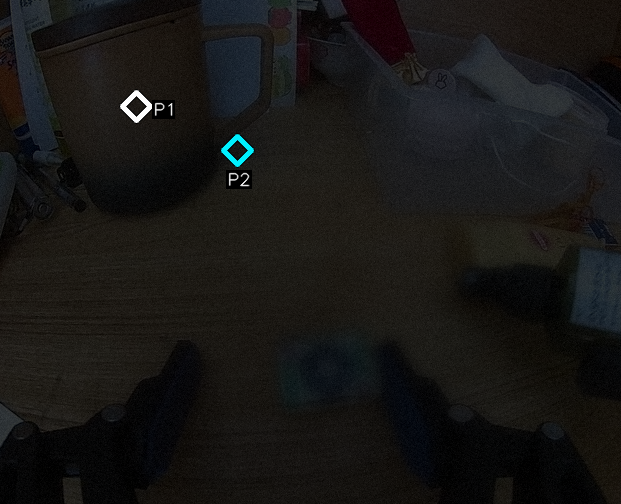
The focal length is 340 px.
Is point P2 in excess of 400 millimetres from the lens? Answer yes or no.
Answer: no
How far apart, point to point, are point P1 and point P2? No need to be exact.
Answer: 95 millimetres or so.
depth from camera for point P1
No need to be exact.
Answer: The camera is 123 millimetres from point P1.
